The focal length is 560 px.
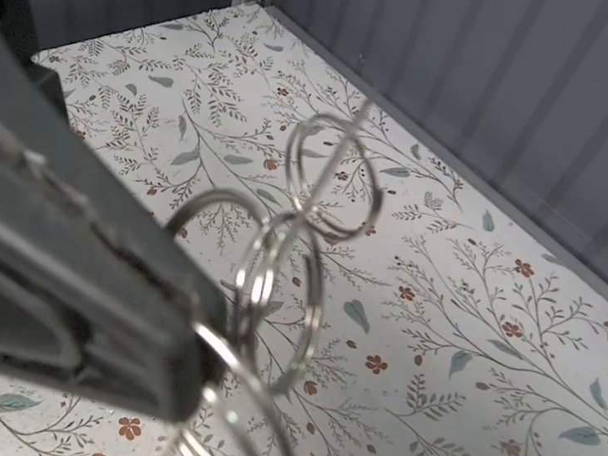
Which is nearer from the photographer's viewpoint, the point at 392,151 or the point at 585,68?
the point at 585,68

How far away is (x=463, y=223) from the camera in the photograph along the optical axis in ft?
1.968

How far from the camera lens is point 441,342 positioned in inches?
19.39

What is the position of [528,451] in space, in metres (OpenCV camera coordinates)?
(0.159, 0.156, 0.445)

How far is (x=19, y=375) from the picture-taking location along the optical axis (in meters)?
0.068

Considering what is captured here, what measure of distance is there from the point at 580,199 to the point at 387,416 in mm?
314

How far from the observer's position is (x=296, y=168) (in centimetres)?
59.7

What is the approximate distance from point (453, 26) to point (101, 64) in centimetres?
39.6

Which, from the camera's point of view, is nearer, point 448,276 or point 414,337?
point 414,337

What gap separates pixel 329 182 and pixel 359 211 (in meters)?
0.044

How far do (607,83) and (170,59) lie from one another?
0.448 metres

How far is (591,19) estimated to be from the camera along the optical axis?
0.564 meters

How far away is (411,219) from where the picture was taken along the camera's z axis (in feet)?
1.927

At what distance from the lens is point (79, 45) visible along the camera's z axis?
66.2 cm

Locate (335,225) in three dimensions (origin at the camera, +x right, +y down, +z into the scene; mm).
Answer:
(24, -1, 549)

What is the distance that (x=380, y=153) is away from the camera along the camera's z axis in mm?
648

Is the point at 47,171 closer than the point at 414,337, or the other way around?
the point at 47,171

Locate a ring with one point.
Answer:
(221, 347)
